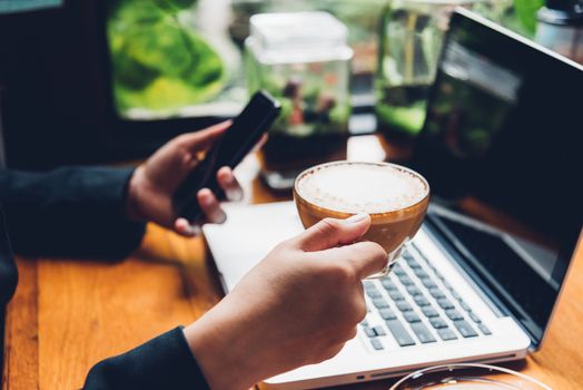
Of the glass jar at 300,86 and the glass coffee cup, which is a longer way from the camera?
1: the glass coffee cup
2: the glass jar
2
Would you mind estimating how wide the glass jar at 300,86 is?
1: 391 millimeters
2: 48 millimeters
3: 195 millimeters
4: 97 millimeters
4
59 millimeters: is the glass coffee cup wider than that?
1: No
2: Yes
2
